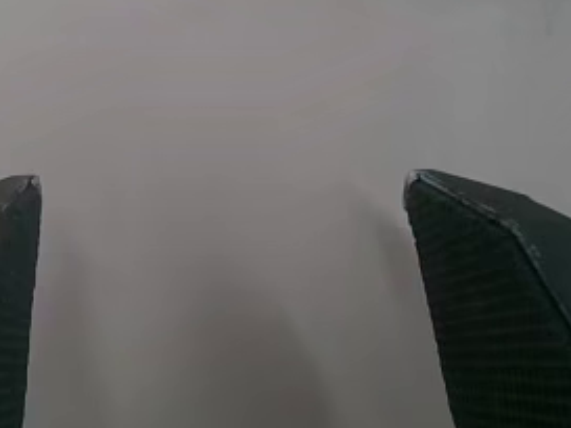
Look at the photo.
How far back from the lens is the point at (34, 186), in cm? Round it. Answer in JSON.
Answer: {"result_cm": 11}
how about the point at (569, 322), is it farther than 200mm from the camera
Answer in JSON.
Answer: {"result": false}
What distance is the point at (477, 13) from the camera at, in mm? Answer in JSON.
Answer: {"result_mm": 150}
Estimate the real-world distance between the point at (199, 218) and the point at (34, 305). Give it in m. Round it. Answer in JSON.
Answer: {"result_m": 0.03}
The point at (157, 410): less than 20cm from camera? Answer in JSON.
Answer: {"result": true}
